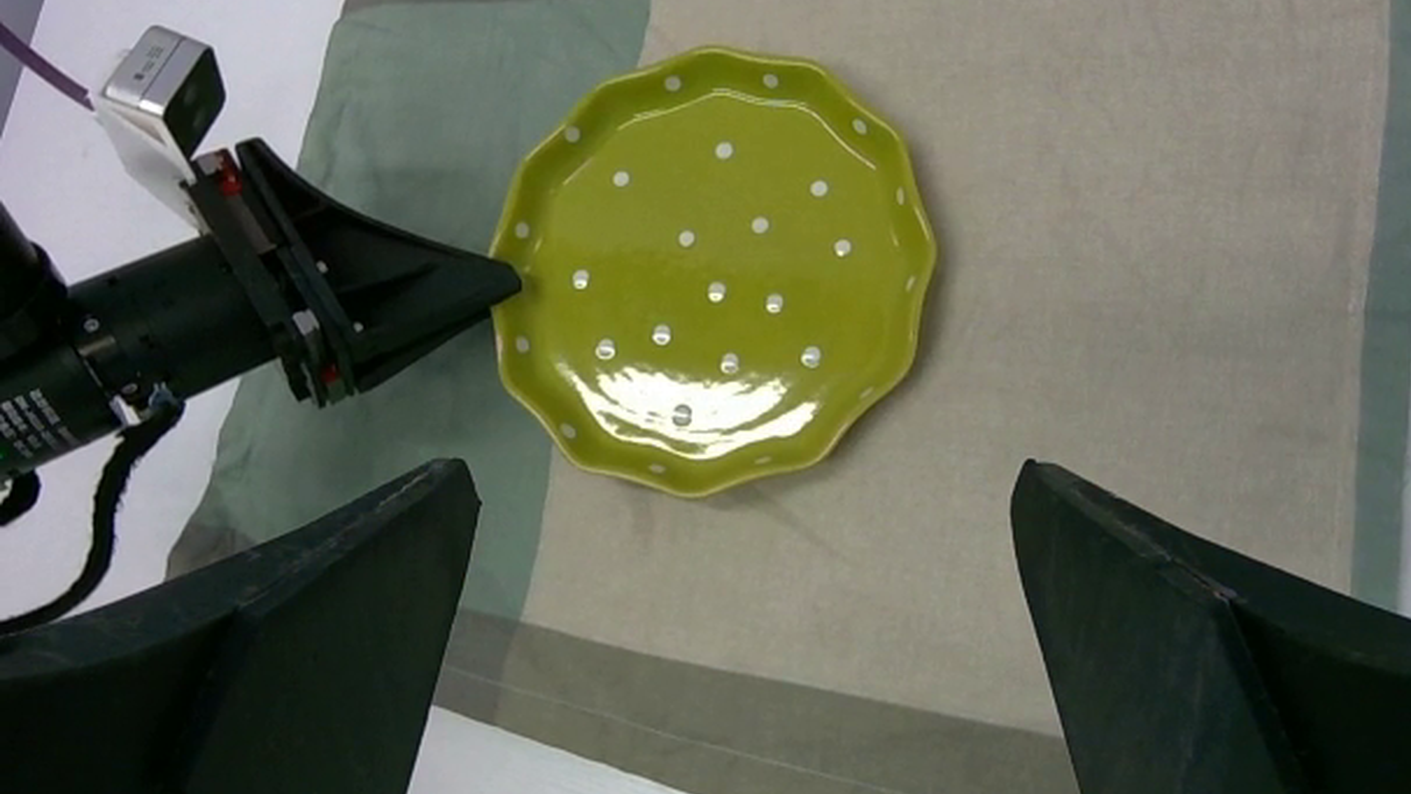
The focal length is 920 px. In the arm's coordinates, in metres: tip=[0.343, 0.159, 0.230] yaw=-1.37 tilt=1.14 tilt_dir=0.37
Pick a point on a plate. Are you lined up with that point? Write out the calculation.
Plate: pixel (715, 231)
Spot straight below the gripper: (950, 543)
Gap right in the image ≈ -0.092 m
Gap up in the image ≈ 0.137 m
Image right, in the arm's axes = (cos(yaw), sin(yaw)) = (cos(-1.37), sin(-1.37)) = (0.199, -0.980)
Image up, in the arm's axes = (-sin(yaw), cos(yaw)) = (0.980, 0.199)
Move = gap right · image right + gap up · image up = -0.092 · (0.199, -0.980) + 0.137 · (0.980, 0.199) = (0.116, 0.117) m
Target = tip + move = (0.343, 0.159) + (0.116, 0.117) = (0.459, 0.276) m
Distance to move = √(0.116² + 0.117²) = 0.165 m
Lined up (within 0.02 m)? 0.165 ≥ 0.02, so no
